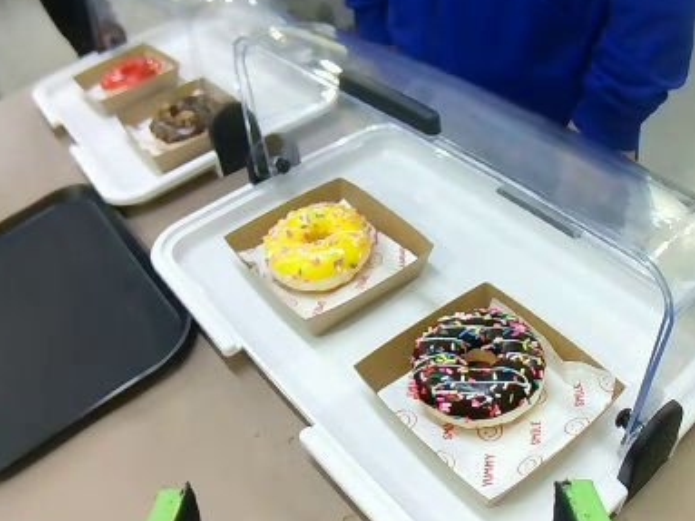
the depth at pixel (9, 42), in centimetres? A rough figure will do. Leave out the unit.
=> 336
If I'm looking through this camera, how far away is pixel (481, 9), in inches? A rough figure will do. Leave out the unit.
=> 28
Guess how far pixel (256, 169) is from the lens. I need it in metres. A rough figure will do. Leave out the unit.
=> 0.63
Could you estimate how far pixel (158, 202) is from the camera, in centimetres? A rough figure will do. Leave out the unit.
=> 70
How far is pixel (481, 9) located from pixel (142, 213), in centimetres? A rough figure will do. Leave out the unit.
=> 44
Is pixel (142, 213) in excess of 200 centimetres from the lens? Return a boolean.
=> False
